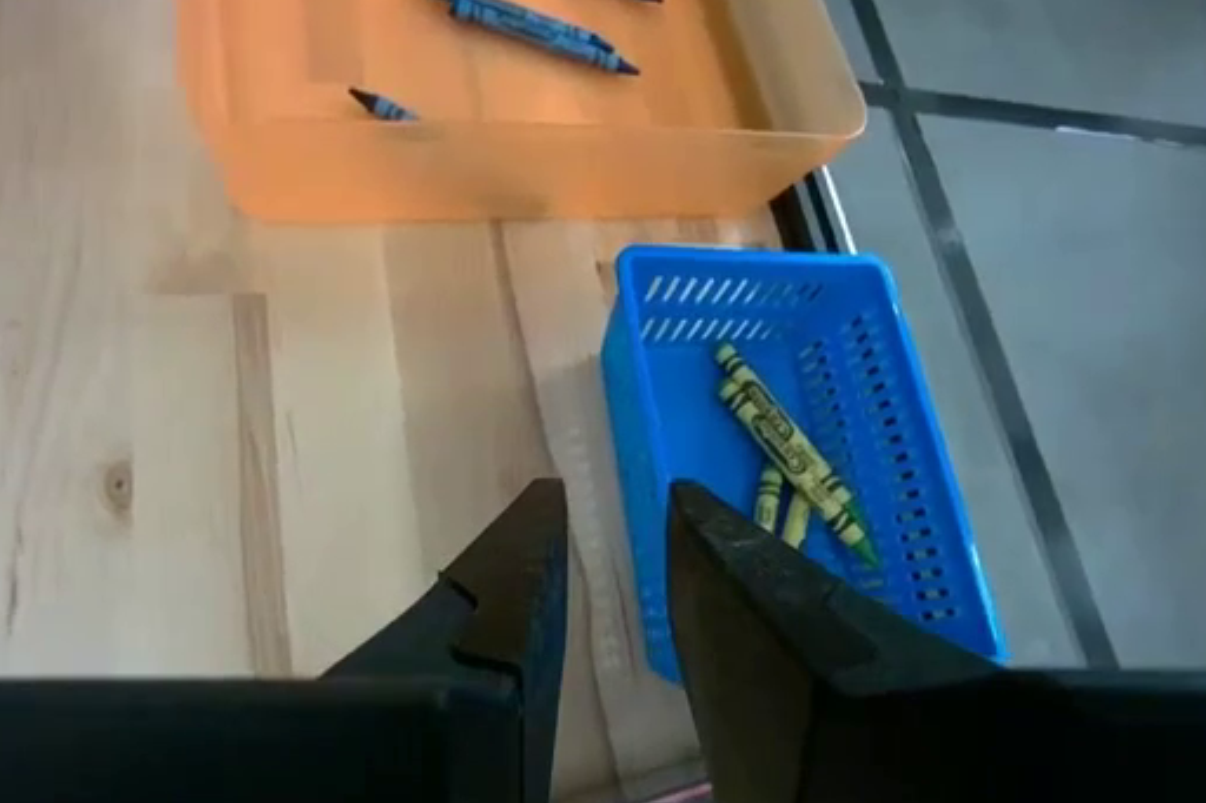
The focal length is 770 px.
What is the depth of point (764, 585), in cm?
7.5
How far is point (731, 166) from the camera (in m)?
0.31
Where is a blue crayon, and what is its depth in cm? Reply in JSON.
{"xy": [476, 12], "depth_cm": 34.3}
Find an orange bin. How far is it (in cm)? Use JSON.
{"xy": [545, 140], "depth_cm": 27.2}
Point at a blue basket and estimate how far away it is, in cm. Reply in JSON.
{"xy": [802, 307], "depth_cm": 30.8}
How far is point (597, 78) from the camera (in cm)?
36.1
